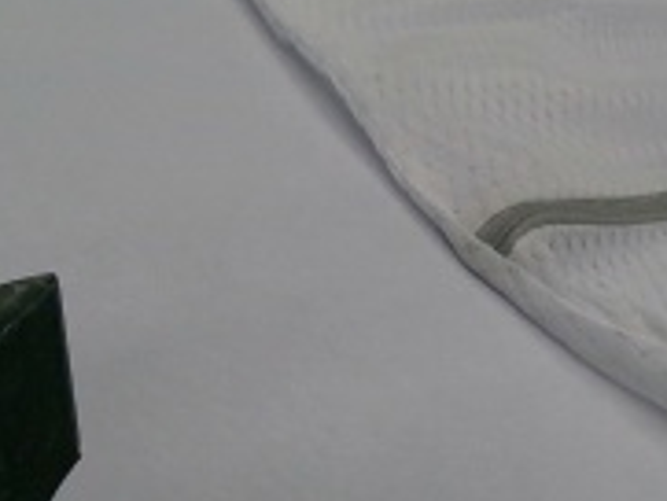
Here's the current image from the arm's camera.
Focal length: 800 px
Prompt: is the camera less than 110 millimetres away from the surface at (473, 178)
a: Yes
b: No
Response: b: No

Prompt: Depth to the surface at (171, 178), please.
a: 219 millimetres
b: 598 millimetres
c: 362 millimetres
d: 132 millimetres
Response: a: 219 millimetres

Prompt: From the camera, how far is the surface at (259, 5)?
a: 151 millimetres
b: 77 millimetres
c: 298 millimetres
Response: c: 298 millimetres

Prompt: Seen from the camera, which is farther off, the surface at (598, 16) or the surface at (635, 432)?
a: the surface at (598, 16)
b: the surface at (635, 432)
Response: a: the surface at (598, 16)

